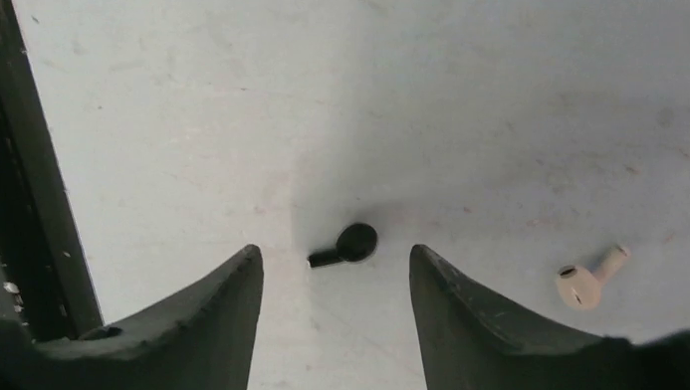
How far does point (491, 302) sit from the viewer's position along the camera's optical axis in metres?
0.091

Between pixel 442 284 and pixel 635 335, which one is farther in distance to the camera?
pixel 635 335

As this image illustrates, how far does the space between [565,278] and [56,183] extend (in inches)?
8.33

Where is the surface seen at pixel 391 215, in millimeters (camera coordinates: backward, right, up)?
(-171, 19, -8)

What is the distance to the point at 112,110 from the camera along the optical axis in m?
0.153

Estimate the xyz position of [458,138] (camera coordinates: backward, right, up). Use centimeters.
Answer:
(-15.8, 4.2, 2.1)

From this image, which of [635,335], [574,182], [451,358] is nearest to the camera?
[451,358]

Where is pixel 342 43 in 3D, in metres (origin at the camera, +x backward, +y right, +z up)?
(-0.145, -0.001, 0.051)

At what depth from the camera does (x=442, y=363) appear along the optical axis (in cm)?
10.1

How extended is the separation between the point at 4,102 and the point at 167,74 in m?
0.068

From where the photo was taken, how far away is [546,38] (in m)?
0.144

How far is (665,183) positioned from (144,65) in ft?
0.649

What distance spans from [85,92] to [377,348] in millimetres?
161

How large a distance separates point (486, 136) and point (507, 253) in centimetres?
5.2

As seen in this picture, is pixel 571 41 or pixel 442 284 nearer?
pixel 442 284

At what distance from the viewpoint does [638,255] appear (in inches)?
7.04

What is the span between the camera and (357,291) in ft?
0.609

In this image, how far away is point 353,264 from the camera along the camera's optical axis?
0.180 metres

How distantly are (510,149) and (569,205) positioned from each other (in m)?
0.035

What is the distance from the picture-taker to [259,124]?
0.511ft

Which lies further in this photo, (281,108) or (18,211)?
(18,211)

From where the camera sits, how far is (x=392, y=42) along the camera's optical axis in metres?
0.145

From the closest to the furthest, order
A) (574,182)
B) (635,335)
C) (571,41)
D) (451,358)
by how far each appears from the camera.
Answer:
(451,358)
(571,41)
(574,182)
(635,335)
